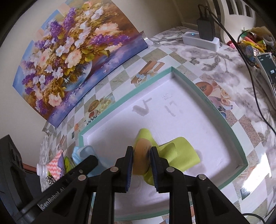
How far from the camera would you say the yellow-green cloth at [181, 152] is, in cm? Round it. It's 14 centimeters away.
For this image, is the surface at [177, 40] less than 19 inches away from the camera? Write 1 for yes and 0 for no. 1
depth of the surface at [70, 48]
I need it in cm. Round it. It's 25 centimeters away.
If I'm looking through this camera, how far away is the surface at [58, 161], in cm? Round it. 27 centimeters, roughly.
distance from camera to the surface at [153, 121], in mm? That's 202 millimeters.
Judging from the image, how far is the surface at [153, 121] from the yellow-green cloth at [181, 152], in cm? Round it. roughly 8 centimeters
